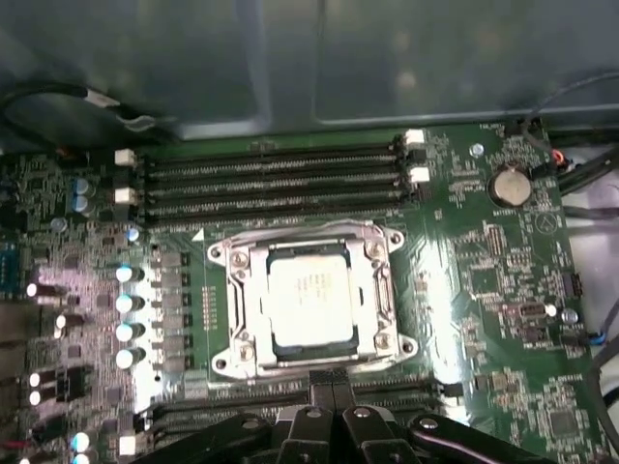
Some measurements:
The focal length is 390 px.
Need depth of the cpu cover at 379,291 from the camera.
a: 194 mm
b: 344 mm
a

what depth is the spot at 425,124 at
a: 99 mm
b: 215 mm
b

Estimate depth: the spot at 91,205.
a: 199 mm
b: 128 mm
a

